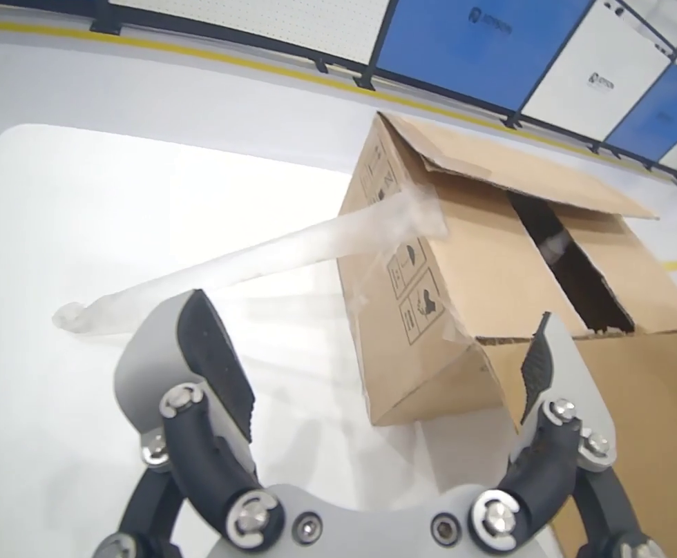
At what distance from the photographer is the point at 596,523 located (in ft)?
0.206

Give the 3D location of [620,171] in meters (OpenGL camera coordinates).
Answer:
(2.818, 1.099, -2.992)

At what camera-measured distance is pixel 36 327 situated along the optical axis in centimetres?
26.8

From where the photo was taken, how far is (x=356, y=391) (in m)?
0.301

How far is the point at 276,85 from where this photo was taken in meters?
1.951

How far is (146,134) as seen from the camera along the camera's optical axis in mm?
1396

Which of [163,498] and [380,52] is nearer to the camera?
[163,498]

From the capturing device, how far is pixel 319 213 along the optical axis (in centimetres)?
44.5

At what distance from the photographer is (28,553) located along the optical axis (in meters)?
0.185

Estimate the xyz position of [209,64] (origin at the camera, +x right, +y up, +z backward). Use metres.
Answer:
(-0.702, 1.168, -1.886)

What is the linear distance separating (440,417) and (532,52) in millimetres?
3018

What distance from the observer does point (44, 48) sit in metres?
1.593

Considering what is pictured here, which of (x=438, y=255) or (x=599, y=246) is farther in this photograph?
(x=599, y=246)

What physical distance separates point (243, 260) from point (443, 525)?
0.221 m

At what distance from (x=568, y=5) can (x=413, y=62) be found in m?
1.149

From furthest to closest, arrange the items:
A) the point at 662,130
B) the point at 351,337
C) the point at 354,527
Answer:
the point at 662,130 > the point at 351,337 > the point at 354,527

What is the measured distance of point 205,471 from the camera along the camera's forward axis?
7.1 centimetres

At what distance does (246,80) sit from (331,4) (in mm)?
678

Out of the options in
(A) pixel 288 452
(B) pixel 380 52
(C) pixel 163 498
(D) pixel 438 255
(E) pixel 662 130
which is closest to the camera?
(C) pixel 163 498

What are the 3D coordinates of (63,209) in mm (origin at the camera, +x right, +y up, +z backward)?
(-268, 67, -340)

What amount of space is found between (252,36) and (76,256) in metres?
2.215

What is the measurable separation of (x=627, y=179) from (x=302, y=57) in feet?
10.453

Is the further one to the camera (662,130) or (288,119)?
(662,130)
